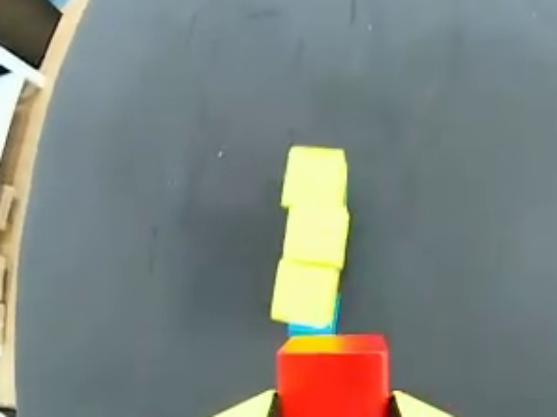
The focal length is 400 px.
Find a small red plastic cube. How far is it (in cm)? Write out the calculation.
Position in the image: (334, 378)
Edges: (278, 395), (389, 395)
Size in the image = 389 - 278 = 111 px
True size ≈ 3.0 cm
Depth = focal length * true size / size in the image = 400 * 3.0 / 111 = 10.8 cm
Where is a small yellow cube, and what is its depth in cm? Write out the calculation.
Position in the image: (317, 230)
Edges: (285, 231), (346, 238)
Size in the image = sqrt((346 - 285)^2 + (238 - 231)^2) = 61 px
True size ≈ 3.3 cm
Depth = focal length * true size / size in the image = 400 * 3.3 / 61 = 21.6 cm
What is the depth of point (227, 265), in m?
0.303
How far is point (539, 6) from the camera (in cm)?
30.2
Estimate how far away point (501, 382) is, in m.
0.271
